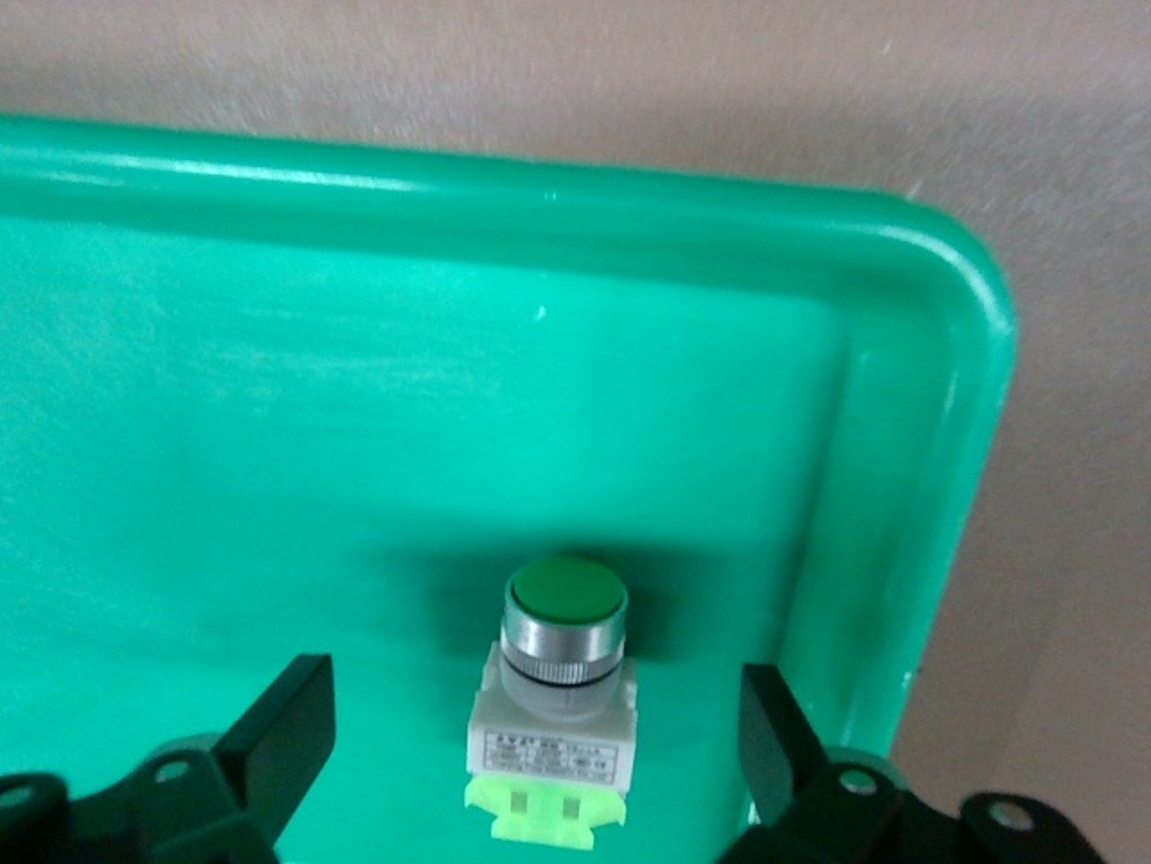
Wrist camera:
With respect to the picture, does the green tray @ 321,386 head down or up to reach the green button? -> down
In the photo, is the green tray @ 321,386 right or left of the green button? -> left
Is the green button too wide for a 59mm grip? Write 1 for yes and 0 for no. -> 0
